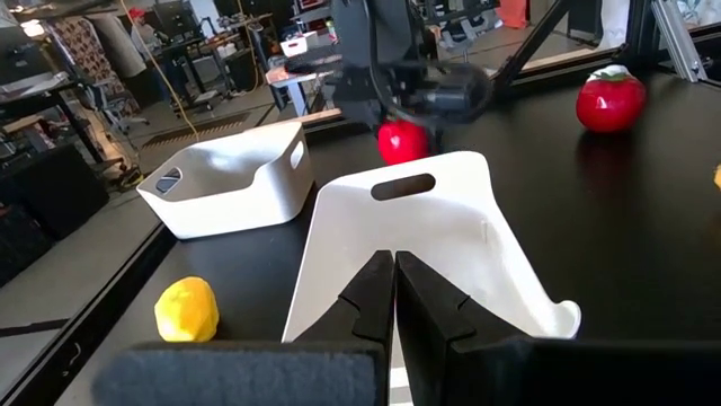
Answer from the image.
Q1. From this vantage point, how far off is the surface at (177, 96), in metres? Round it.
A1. about 4.61 m

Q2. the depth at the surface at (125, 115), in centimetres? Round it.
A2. about 435 cm

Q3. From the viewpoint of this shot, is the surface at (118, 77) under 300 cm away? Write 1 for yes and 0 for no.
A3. 0

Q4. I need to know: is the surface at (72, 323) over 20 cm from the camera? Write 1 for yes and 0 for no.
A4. 1

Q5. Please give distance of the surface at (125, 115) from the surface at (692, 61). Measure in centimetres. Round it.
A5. about 515 cm

